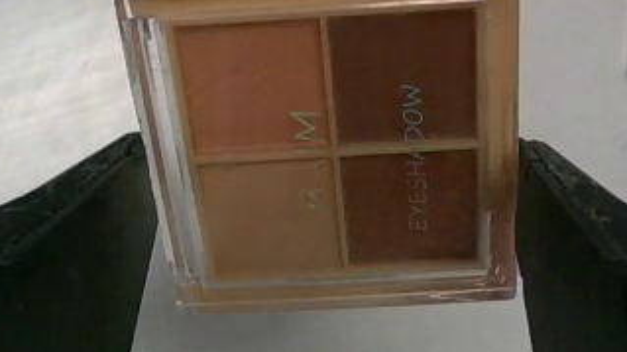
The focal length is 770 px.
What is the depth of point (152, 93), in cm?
13.6
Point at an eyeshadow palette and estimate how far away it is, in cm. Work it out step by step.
Pixel: (327, 111)
Edges: (148, 148), (515, 126)
Apparent size = sqrt((515 - 148)^2 + (148 - 126)^2) = 368 px
Actual size ≈ 6.6 cm
Distance from the camera = focal length * actual size / apparent size = 770 * 6.6 / 368 = 13.8 cm
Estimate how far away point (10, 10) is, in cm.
26.7
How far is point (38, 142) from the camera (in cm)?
26.3
